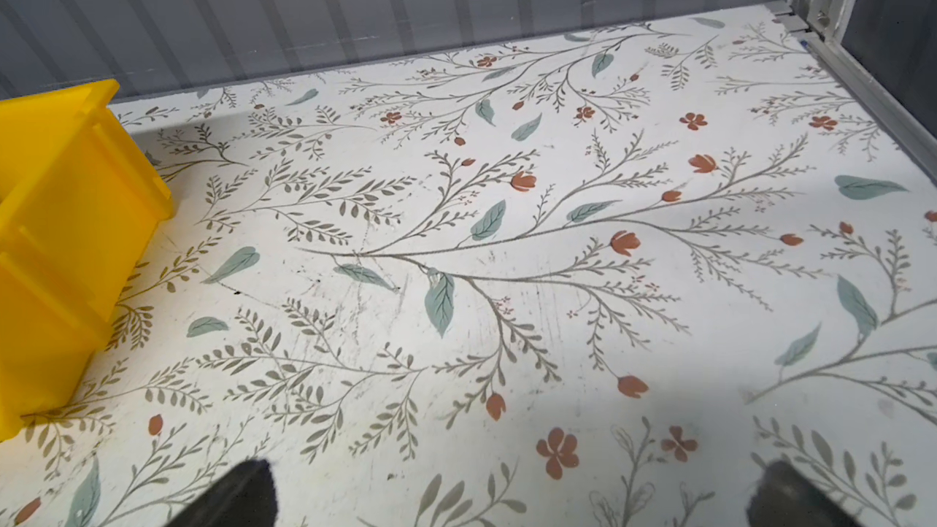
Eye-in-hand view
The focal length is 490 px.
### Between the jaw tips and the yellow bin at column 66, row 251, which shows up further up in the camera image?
The yellow bin at column 66, row 251

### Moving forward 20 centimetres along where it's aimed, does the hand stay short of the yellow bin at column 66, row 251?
No

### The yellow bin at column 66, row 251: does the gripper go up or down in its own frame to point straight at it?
Down

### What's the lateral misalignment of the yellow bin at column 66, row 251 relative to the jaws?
Left: 21.4 centimetres

